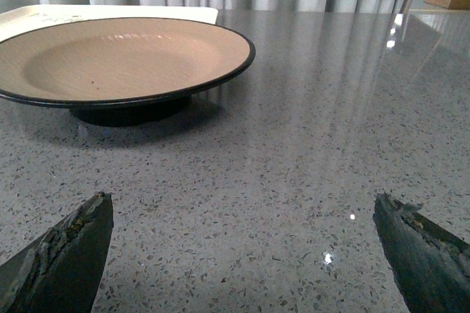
Q1. Is the gripper to the left of the plate at pixel x=92, y=65 in the image?
A1. no

Q2. What's the remaining forward stroke to the plate at pixel x=92, y=65, in cm? Leave out the unit.
A2. 23.2

